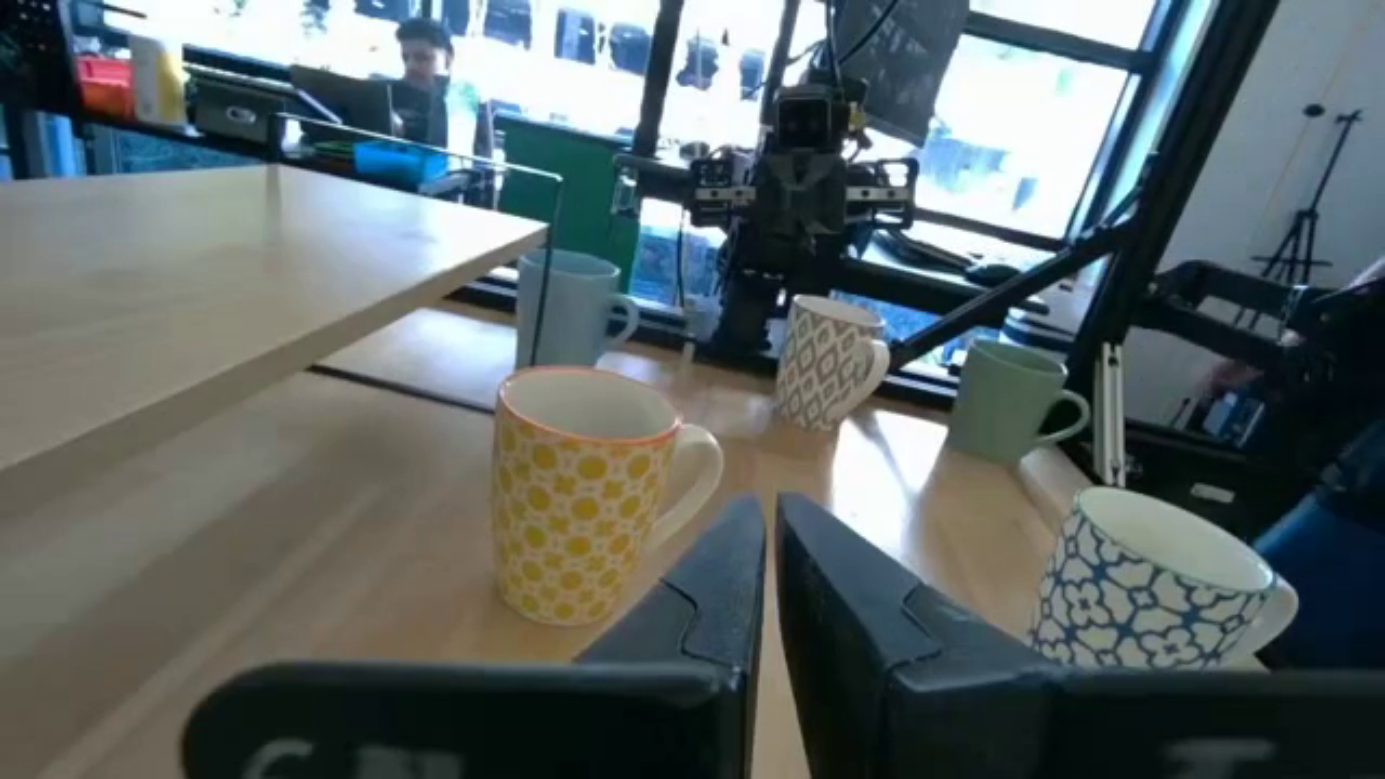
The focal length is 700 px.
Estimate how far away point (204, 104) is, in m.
1.948
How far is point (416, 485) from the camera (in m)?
0.421
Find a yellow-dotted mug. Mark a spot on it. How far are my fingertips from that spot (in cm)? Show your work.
Where the fingertips would meet: at (763, 520), depth ≈ 11.0 cm
Yellow-dotted mug: at (578, 487), depth ≈ 29.9 cm
Forward = object depth − fingertip depth = 29.9 − 11.0 = 18.9 cm
Right of the fingertips ≈ -6.1 cm
Down from the fingertips ≈ 2.0 cm
Distance = √(forward² + right² + down²) = √(18.9² + (-6.1)² + 2.0²) = 20.0 cm
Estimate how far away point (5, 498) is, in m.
0.134
